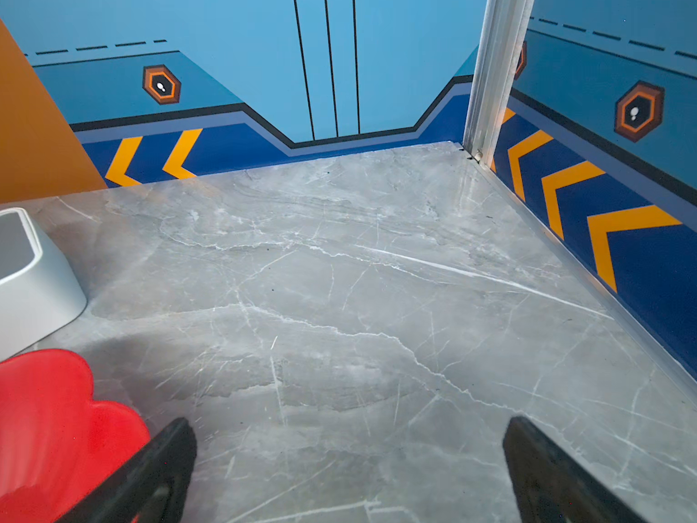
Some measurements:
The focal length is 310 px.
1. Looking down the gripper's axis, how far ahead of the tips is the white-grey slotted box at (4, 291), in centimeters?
13.9 cm
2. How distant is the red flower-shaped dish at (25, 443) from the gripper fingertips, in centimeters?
23.0 cm
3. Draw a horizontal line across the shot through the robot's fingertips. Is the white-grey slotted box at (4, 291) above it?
yes
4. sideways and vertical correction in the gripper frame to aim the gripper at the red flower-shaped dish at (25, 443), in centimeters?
20.1 cm to the left and 9.4 cm down
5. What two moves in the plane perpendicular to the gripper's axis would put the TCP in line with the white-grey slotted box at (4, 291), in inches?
10.4 in to the left and 1.6 in down
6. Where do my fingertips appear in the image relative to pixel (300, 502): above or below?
above
